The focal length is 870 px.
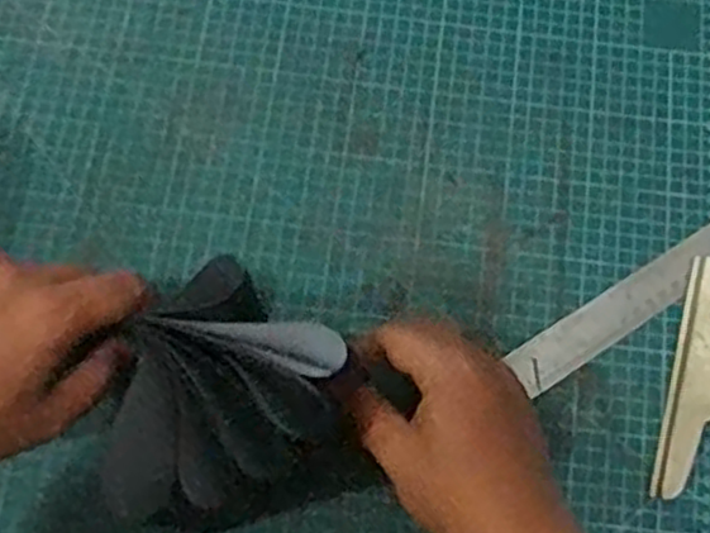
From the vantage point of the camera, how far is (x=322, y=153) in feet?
1.790

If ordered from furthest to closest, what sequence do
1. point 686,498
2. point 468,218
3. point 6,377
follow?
point 468,218 > point 686,498 > point 6,377

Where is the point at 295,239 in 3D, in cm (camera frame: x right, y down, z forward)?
(-3.5, -1.6, 53.0)

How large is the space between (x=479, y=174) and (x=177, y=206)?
0.604 ft

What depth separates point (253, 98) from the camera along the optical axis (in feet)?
1.829

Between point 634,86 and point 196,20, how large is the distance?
0.933 feet

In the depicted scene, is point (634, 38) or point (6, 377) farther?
point (634, 38)

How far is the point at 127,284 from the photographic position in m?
0.403

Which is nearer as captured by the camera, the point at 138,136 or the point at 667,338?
the point at 667,338

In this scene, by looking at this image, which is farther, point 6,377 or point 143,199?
point 143,199

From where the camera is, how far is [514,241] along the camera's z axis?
52.4 cm

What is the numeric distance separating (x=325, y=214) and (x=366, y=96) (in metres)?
0.082

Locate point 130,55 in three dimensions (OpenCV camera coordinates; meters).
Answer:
(-0.141, -0.135, 0.569)

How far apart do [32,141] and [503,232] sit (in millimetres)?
294

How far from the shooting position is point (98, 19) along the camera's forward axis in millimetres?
576

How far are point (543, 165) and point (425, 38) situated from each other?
11.5 cm

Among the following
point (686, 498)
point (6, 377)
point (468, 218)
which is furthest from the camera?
point (468, 218)

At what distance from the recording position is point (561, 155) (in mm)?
536

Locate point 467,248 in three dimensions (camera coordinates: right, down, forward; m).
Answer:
(0.068, -0.011, 0.523)

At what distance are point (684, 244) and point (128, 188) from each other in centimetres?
33.8

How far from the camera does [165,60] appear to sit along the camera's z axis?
0.567m

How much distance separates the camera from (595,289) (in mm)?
512

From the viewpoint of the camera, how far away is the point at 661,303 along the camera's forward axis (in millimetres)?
503
